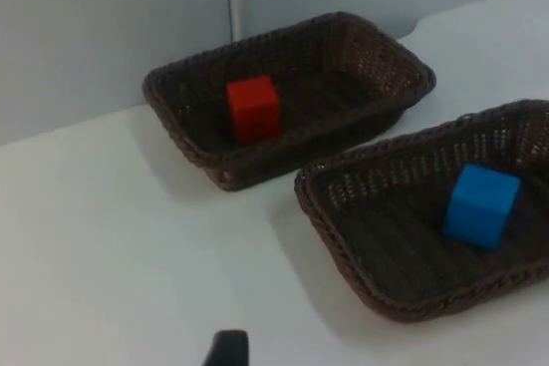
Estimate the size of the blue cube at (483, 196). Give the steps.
Physical span ≈ 6.7 cm
Edge pixels: (468, 241), (492, 171)
Span in the image = √((492 - 468)² + (241 - 171)²) = 74 px
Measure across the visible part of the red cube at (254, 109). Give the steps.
Physical span ≈ 5.1 cm
Edge pixels: (232, 114), (279, 105)
Span in the image = √((279 - 232)² + (114 - 105)²) = 48 px
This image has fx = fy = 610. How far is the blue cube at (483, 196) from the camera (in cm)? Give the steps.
Depth = focal length · physical span / span in the image = 610 · 6.7 / 74 = 55.2 cm
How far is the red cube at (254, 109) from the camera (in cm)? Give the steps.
Depth = focal length · physical span / span in the image = 610 · 5.1 / 48 = 64.8 cm
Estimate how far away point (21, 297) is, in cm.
57.8
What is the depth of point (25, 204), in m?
0.665
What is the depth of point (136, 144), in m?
0.726
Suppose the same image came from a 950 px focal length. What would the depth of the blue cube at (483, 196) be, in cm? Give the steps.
Depth = focal length · physical span / span in the image = 950 · 6.7 / 74 = 86.0 cm
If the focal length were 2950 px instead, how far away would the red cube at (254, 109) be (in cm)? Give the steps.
Depth = focal length · physical span / span in the image = 2950 · 5.1 / 48 = 313.4 cm
